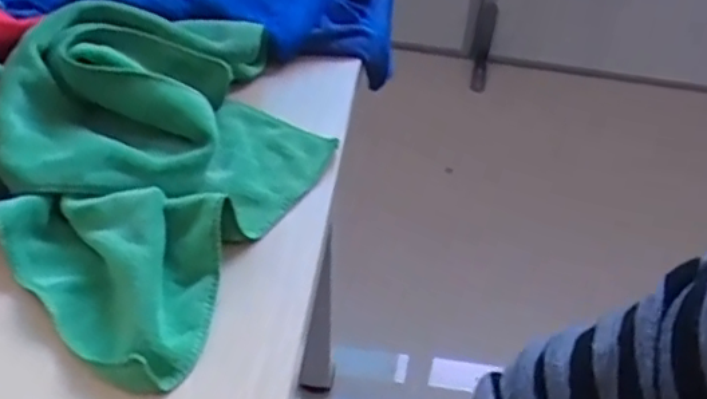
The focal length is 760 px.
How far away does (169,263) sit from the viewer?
53.0 cm

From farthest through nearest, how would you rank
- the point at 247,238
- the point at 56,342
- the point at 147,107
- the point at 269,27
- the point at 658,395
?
the point at 269,27 > the point at 147,107 > the point at 247,238 > the point at 56,342 > the point at 658,395

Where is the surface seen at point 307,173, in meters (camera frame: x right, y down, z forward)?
(-0.036, -0.021, 0.603)

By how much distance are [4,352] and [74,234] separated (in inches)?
3.64

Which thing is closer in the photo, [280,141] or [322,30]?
[280,141]

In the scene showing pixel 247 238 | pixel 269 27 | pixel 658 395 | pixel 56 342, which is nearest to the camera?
pixel 658 395

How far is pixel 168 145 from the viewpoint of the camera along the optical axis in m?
0.60

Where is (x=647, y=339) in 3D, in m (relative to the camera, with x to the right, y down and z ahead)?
(0.098, 0.047, 0.247)

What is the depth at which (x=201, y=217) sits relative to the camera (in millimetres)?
531

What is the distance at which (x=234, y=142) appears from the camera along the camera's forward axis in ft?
2.03

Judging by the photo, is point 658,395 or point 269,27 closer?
point 658,395

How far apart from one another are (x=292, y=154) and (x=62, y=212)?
175 mm

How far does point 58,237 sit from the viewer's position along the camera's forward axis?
1.782 ft

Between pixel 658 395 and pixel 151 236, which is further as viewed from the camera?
pixel 151 236

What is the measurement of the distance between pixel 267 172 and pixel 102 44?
0.577ft

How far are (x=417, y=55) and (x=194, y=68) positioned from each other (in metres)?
1.81

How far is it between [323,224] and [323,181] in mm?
47

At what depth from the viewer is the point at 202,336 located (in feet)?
1.61

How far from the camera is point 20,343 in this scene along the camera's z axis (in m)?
0.49

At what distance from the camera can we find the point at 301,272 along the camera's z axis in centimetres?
52.5

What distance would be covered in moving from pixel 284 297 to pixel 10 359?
16.8 cm

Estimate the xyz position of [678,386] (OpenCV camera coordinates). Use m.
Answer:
(0.103, 0.059, 0.235)

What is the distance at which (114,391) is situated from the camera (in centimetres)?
46.6
